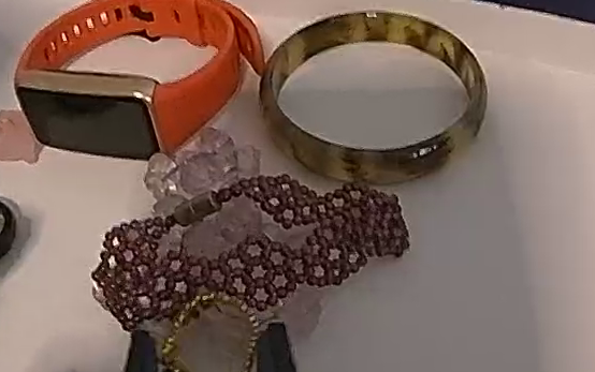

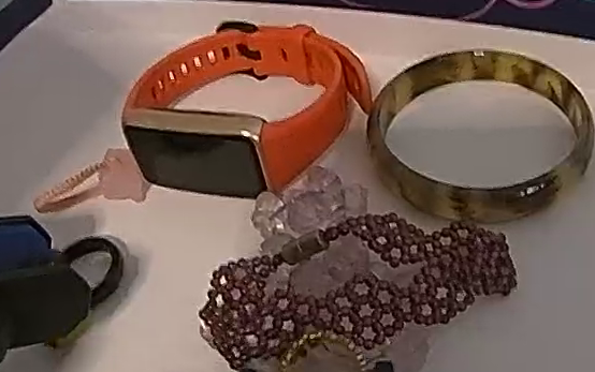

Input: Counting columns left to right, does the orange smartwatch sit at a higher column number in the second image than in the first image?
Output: yes
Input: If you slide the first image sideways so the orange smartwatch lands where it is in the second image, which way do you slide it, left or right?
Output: right
